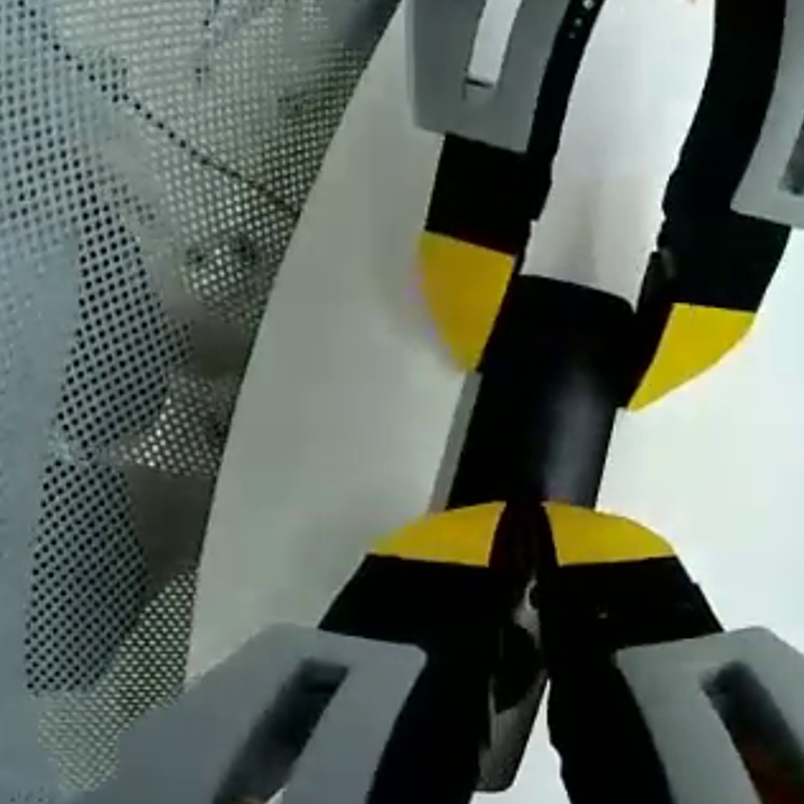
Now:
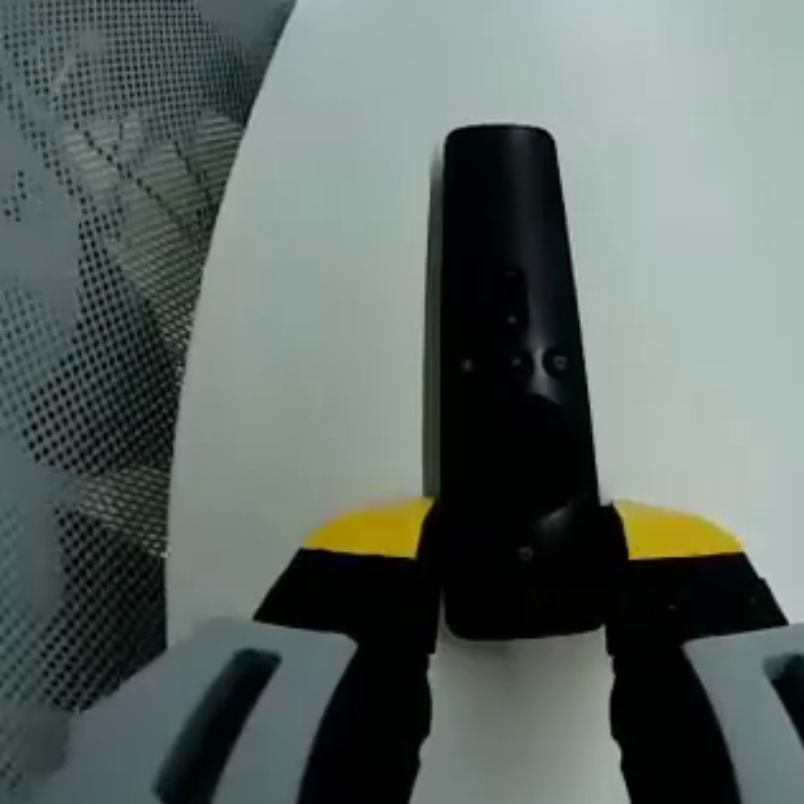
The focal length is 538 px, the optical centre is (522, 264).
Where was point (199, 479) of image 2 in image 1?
[226, 570]
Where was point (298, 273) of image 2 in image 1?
[355, 388]
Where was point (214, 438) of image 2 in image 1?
[245, 538]
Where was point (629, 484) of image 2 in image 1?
hidden
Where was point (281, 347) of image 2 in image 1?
[324, 469]
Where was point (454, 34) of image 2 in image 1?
[591, 90]
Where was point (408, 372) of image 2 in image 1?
hidden
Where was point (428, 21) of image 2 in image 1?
hidden
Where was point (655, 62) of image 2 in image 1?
out of view
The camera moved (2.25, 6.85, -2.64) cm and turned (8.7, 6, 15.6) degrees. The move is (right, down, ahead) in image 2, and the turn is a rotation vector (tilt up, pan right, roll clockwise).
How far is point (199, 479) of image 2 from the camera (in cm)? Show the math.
In image 1: (226, 570)
Lens distortion: too large to triangulate
Estimated depth: about 12.4 cm
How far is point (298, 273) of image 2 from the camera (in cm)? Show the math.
In image 1: (355, 388)
Lens distortion: too large to triangulate
Estimated depth: about 16.1 cm
